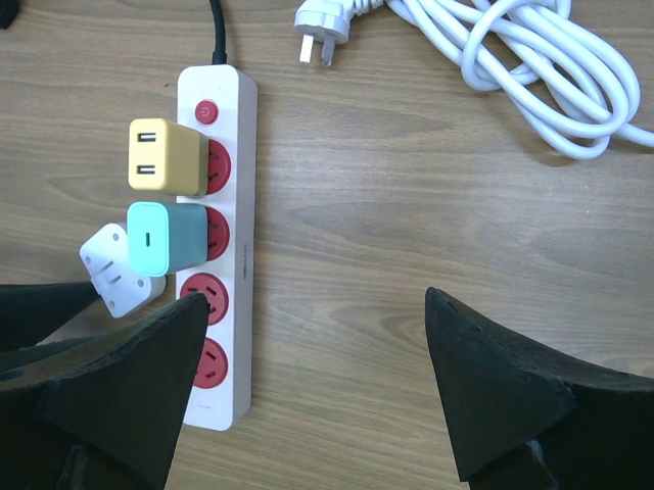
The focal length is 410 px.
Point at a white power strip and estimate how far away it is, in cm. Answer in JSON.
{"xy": [217, 96], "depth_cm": 26.2}
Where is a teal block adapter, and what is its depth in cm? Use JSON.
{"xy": [167, 234], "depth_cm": 22.5}
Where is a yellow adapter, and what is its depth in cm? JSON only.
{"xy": [169, 152], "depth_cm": 22.3}
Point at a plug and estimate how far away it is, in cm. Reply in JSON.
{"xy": [126, 290], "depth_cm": 30.3}
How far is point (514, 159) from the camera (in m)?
0.25
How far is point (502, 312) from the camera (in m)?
0.26
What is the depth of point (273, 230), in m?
0.29
